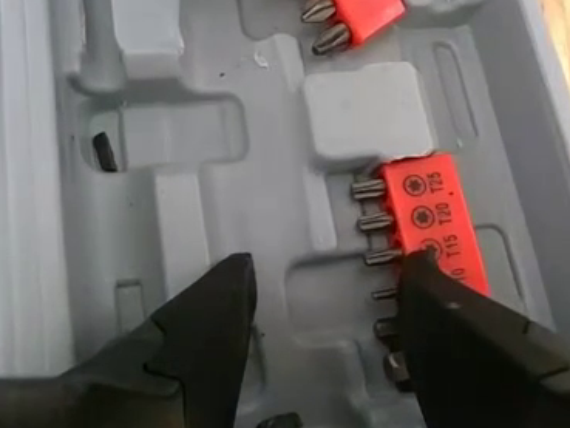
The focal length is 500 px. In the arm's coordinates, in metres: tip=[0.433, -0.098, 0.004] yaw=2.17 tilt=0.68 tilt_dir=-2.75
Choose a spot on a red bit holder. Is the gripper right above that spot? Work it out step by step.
Red bit holder: at (424, 217)
Going straight down, the gripper lands at: (328, 283)
Error right in the image ≈ 0.018 m
Error up in the image ≈ 0.012 m
Image right, in the arm's axes = (cos(yaw), sin(yaw)) = (cos(2.17), sin(2.17)) = (-0.564, 0.826)
Image up, in the arm's axes = (-sin(yaw), cos(yaw)) = (-0.826, -0.564)
Move = error right × image right + error up × image up = 0.018 × (-0.564, 0.826) + 0.012 × (-0.826, -0.564) = (-0.020, 0.008) m
New position = tip + move = (0.433, -0.098) + (-0.020, 0.008) = (0.413, -0.090) m
Distance to move = √((-0.020)² + 0.008²) = 0.022 m
Lined up (within 0.02 m)? 0.022 ≥ 0.02, so no
